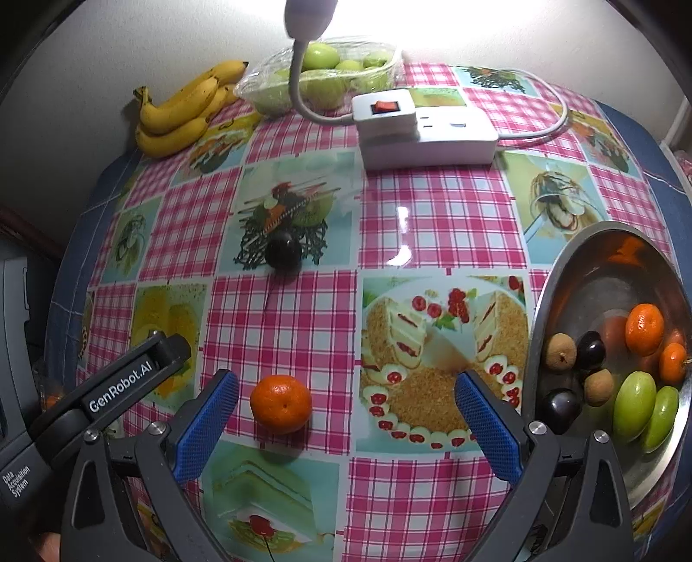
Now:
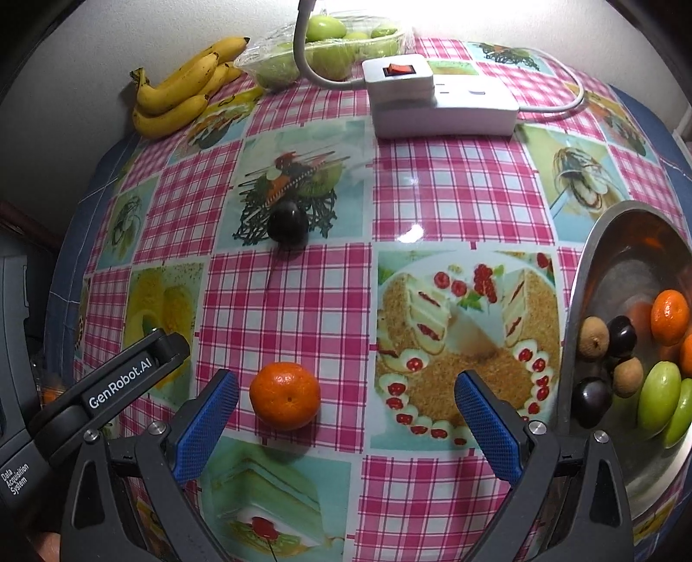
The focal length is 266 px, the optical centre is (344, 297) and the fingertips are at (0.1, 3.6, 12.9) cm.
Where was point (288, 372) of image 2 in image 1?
[284, 383]
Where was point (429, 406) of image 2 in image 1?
[408, 414]
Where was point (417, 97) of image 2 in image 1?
[401, 132]
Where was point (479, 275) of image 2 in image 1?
[453, 298]
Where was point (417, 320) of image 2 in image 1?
[396, 339]
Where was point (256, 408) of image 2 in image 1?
[255, 414]
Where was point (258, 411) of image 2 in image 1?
[257, 416]
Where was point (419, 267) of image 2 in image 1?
[399, 292]
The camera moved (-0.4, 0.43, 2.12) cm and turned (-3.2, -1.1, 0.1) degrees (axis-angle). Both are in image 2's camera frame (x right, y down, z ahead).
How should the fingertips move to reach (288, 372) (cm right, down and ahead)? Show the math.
Match in image 1: (284, 383)
Lens distortion: small
With the camera's turn undone = (284, 383) rotated by (3.2, 1.1, -0.1) degrees = (290, 367)
Disparity in y = 367 - 372 = -5 px, too small to triangulate
Depth by eye ~ 12.2 cm
Right of the camera ~ -2.7 cm
Down from the camera ~ 3.6 cm
Offset = (right, down, depth) - fingertips = (-2.7, 3.6, 12.2) - (0.1, 3.6, 12.9) = (-2.8, 0.0, -0.7) cm
If I closed now, would that point be between the fingertips? maybe
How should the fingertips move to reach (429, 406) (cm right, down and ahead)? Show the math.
Match in image 1: (408, 414)
Lens distortion: too large to triangulate
Depth by eye ~ 12.7 cm
Right of the camera ~ 4.5 cm
Down from the camera ~ 5.8 cm
Offset = (right, down, depth) - fingertips = (4.5, 5.8, 12.7) - (0.1, 3.6, 12.9) = (4.4, 2.2, -0.2) cm
If I closed now, would that point be between the fingertips? no
